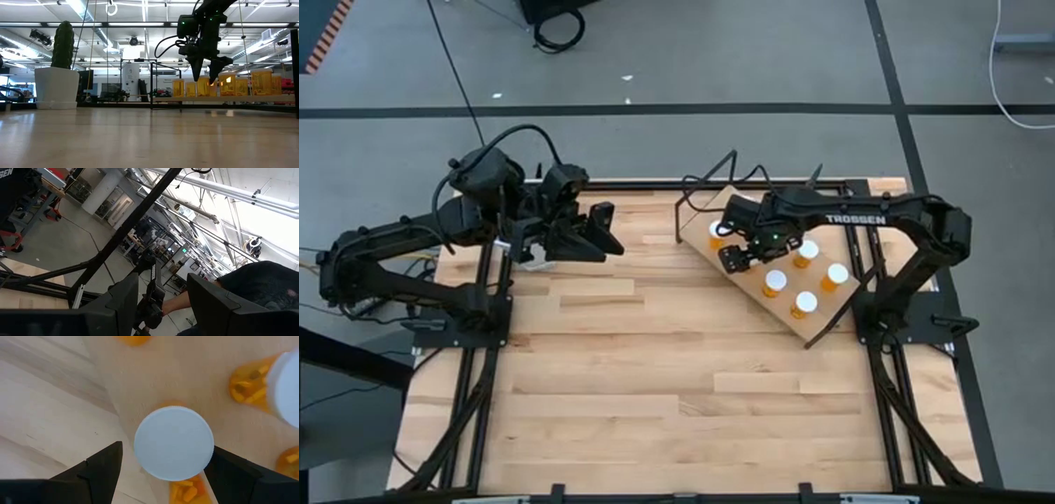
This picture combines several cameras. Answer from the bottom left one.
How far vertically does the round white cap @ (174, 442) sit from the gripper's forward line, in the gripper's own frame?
up: 16mm
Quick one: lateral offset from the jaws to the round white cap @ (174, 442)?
right: 3mm
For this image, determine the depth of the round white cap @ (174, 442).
80mm
